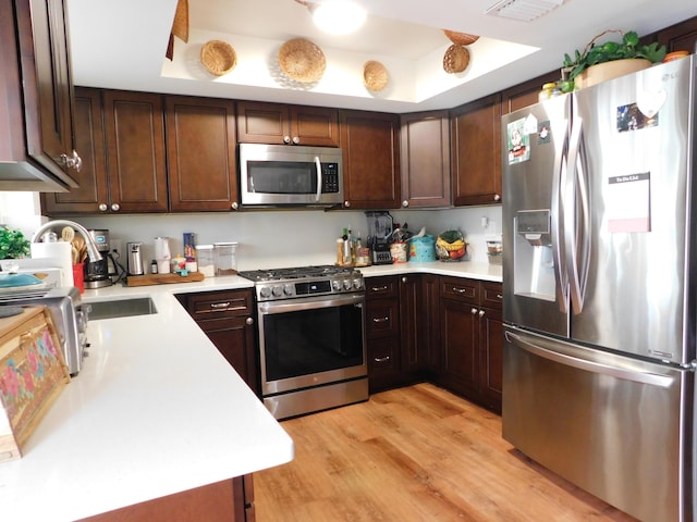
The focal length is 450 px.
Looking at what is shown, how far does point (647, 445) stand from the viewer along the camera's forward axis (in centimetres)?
169

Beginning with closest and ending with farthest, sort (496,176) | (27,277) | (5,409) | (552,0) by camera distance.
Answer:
1. (5,409)
2. (27,277)
3. (552,0)
4. (496,176)

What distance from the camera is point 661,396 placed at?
5.36 feet

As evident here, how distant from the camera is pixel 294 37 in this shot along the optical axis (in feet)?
9.34

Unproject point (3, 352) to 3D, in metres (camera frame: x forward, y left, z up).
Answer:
(0.73, 0.55, -0.15)

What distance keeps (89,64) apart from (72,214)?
0.96 m

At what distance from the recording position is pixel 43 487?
2.02 ft

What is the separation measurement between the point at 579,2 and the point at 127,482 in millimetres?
2174

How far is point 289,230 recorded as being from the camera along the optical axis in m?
3.54

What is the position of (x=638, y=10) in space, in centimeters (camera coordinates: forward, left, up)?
(189, -121, 104)

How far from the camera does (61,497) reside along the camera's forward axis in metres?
0.60

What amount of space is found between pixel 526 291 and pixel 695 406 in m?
0.80

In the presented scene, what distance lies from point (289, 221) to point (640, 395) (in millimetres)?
2544

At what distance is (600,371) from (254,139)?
243 cm

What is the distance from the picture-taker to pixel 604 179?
1.75 metres

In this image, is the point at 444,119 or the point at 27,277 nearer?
the point at 27,277

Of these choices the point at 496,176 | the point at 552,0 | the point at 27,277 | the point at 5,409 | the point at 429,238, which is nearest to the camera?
the point at 5,409

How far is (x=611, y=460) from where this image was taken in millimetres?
1813

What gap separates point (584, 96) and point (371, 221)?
2110mm

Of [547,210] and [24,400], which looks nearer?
[24,400]

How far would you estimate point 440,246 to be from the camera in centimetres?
365

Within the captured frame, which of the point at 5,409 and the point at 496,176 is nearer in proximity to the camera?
the point at 5,409

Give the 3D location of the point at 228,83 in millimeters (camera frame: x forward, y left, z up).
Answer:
(2705, 717, 1061)
